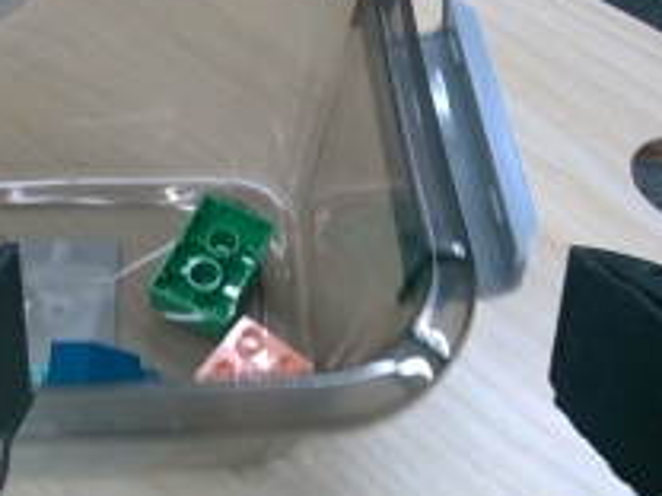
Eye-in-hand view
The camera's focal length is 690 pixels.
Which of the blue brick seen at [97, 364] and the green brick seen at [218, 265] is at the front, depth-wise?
blue brick
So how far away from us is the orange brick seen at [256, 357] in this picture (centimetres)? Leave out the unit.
24.6
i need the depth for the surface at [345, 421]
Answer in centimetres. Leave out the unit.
13.7
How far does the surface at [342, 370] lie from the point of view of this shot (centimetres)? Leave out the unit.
14.0
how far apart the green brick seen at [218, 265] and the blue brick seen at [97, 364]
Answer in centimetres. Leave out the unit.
6.2
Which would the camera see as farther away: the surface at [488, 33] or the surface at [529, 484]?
surface at [488, 33]
